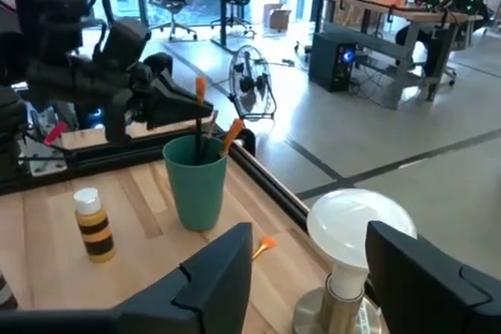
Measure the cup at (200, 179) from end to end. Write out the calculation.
Actual size ~ 13.9 cm
Endpoints: (189, 134), (212, 227)
Size in the image = sqrt((212 - 189)**2 + (227 - 134)**2) = 96 px
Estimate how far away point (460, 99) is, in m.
3.74
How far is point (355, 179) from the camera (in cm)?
227.1
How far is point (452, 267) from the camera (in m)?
0.07
